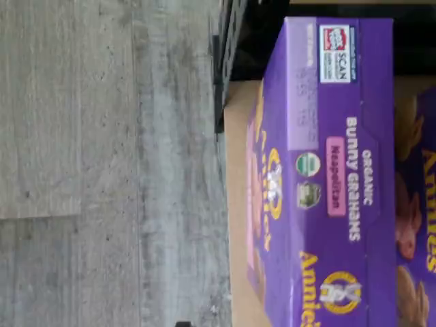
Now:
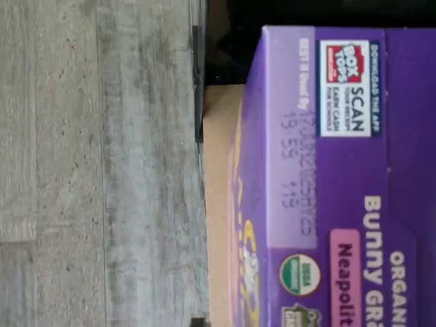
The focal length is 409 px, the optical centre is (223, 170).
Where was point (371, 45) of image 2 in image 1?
[350, 28]
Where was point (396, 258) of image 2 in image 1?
[366, 154]
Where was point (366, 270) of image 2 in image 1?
[347, 161]
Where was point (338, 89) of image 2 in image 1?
[331, 54]
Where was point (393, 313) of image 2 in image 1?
[364, 186]
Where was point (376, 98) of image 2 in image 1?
[353, 59]
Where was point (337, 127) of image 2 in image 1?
[330, 77]
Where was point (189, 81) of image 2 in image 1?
[209, 82]
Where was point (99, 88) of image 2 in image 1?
[134, 88]
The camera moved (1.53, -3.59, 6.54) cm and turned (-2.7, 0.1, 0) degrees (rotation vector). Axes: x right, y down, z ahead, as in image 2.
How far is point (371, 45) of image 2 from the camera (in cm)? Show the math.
Same point in image 1: (350, 28)
Lens distortion: small
Corrected for the turn = (350, 28) rotated by (2.7, -0.1, 0) degrees = (351, 6)
Parallax in y = 6 - 45 = -39 px
Pixels from centre = 6 - 170 = -164 px
Depth = (focal length · move down - pixels from centre · move ahead) / parallax = (409 · (-3.59) - (-164) · 6.54) / (-39) = (-1468.31 - (-1072.56)) / (-39) = -395.75 / (-39) = 10.1 cm
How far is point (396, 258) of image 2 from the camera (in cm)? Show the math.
Same point in image 1: (366, 154)
Lens distortion: small
Corrected for the turn = (366, 154) rotated by (2.7, -0.1, 0) degrees = (366, 135)
Parallax in y = 135 - 258 = -123 px
Pixels from centre = 135 - 170 = -35 px
Depth = (focal length · move down - pixels from centre · move ahead) / parallax = (409 · (-3.59) - (-35) · 6.54) / (-123) = (-1468.31 - (-228.9)) / (-123) = -1239.41 / (-123) = 10.1 cm
